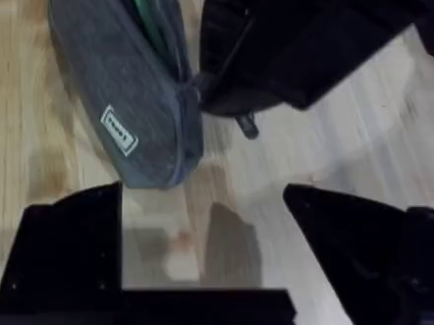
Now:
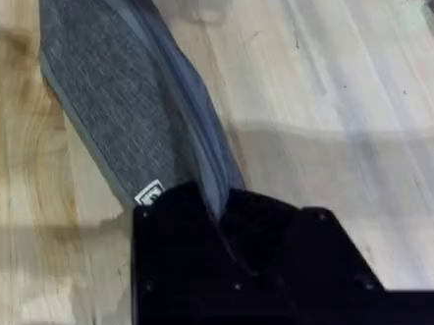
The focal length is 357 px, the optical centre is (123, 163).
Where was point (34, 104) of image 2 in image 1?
[44, 50]
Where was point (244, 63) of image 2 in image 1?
hidden
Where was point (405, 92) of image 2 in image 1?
hidden
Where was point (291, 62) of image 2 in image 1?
hidden
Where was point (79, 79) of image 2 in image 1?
[79, 21]
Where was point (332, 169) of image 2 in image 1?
[290, 115]
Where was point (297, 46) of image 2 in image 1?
hidden
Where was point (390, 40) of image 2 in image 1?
hidden
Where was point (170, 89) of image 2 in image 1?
[145, 26]
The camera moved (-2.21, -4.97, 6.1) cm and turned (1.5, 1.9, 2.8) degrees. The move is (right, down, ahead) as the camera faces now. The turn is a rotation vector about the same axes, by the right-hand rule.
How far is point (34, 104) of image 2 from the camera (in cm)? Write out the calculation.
Match in image 1: (44, 50)
Lens distortion: small
Corrected for the turn = (44, 50) rotated by (-1.5, -1.9, -2.8) degrees = (27, 64)
Parallax in y = 64 − 104 = -40 px
Pixels from centre = 64 − 163 = -99 px
Depth = (focal length × move down − pixels from centre × move ahead) / parallax = (357 × (-4.97) − (-99) × 6.1) / (-40) = (-1774.29 − (-603.9)) / (-40) = -1170.39 / (-40) = 29.3 cm
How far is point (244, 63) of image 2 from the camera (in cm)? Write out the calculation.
Match in image 1: hidden, so can't triangulate
Estimated depth ≈ 31.5 cm
